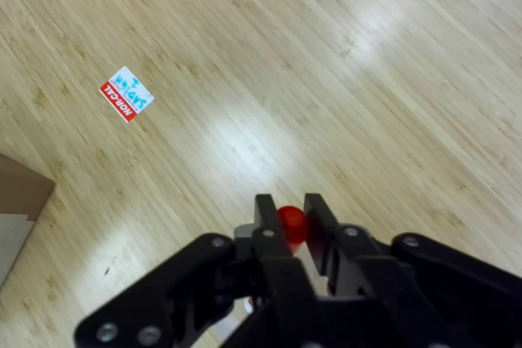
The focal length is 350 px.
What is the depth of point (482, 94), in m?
0.312
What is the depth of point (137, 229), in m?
0.337
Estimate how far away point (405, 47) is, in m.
0.328
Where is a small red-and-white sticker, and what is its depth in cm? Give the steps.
Location: (129, 97)
Edges: (113, 106), (140, 81)
Size in the image = sqrt((140 - 113)^2 + (106 - 81)^2) = 37 px
True size ≈ 3.7 cm
Depth = focal length * true size / size in the image = 350 * 3.7 / 37 = 35.0 cm
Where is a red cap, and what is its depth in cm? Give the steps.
Location: (292, 216)
Edges: (289, 205), (301, 243)
Size in the image = sqrt((301 - 289)^2 + (243 - 205)^2) = 40 px
True size ≈ 1.7 cm
Depth = focal length * true size / size in the image = 350 * 1.7 / 40 = 14.9 cm
